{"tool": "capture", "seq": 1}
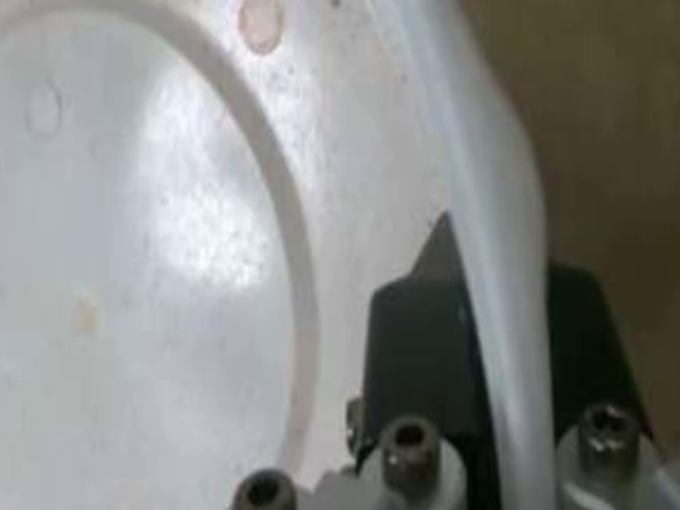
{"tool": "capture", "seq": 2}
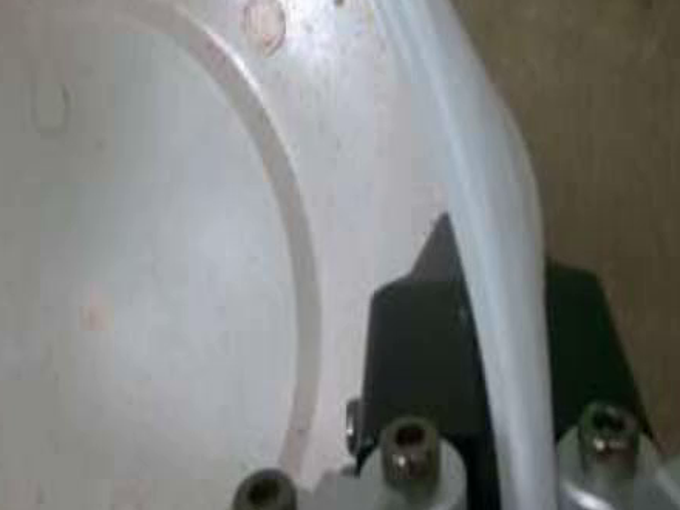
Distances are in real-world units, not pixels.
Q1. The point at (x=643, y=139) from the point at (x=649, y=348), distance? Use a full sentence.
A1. The point at (x=643, y=139) and the point at (x=649, y=348) sit about 6.0 inches from each other.

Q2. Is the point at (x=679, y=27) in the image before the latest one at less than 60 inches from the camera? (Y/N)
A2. Y

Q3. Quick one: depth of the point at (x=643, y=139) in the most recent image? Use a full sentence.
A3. Relative to the camera, the point at (x=643, y=139) in the most recent image sits at a depth of 26.9 inches.

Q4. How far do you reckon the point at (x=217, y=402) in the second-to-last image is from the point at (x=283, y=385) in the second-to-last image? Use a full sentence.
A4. Measured in 3D, the distance from the point at (x=217, y=402) in the second-to-last image to the point at (x=283, y=385) in the second-to-last image is 0.7 inches.

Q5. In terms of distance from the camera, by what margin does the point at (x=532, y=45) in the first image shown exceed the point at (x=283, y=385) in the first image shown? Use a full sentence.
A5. The difference in camera distance, the point at (x=532, y=45) in the first image shown minus the point at (x=283, y=385) in the first image shown, is 26.3 inches.

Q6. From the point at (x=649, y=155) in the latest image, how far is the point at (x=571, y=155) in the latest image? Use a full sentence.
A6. The estimated distance from the point at (x=571, y=155) in the latest image to the point at (x=649, y=155) in the latest image is 2.9 inches.

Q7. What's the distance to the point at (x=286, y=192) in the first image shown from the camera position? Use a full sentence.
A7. Seen from the camera, the point at (x=286, y=192) in the first image shown lies at a depth of 6.7 inches.

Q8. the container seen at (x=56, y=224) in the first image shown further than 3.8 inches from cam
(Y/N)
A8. Y

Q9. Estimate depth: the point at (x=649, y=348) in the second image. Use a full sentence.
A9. The distance from the camera to the point at (x=649, y=348) in the second image is 28.0 inches.

